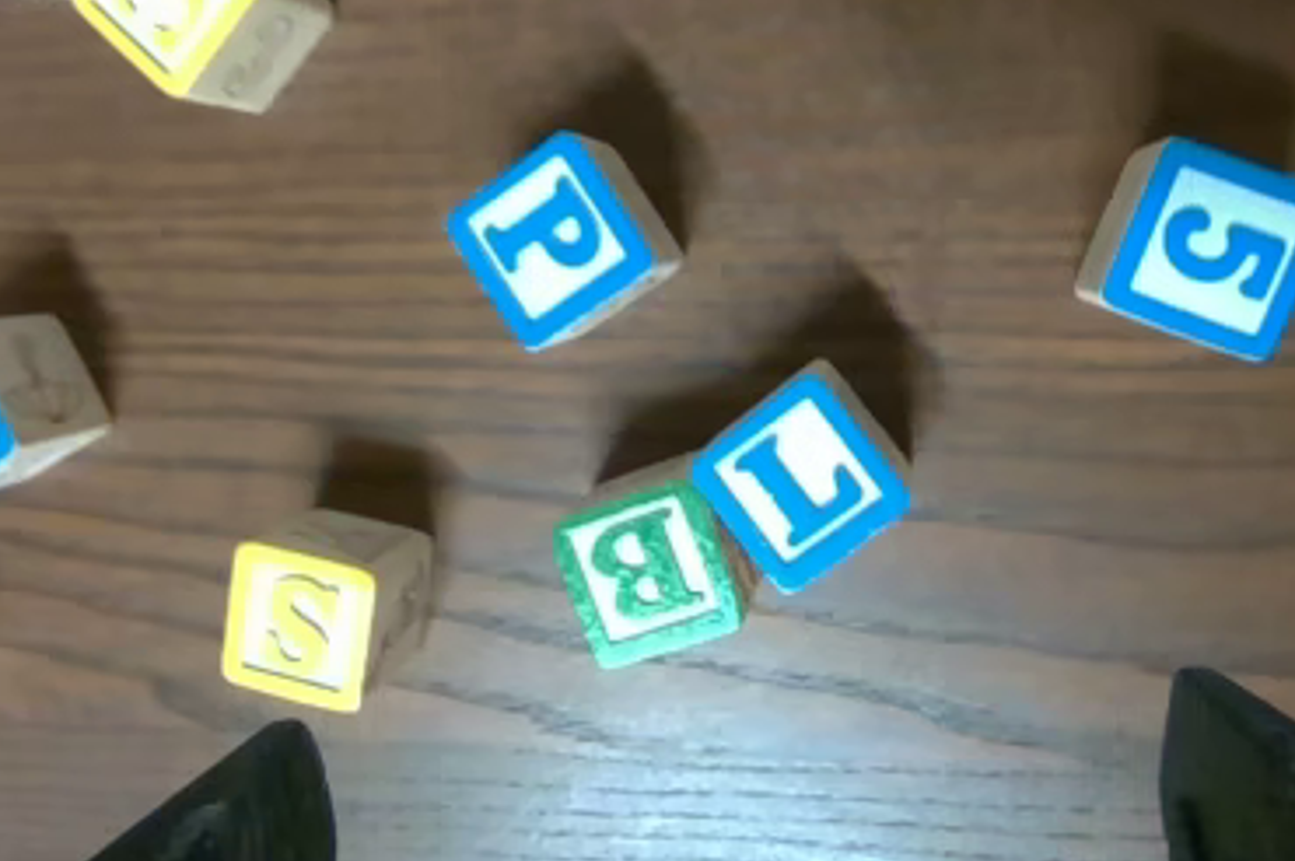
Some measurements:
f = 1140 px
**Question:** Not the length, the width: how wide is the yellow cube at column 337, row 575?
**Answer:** 0.038 meters

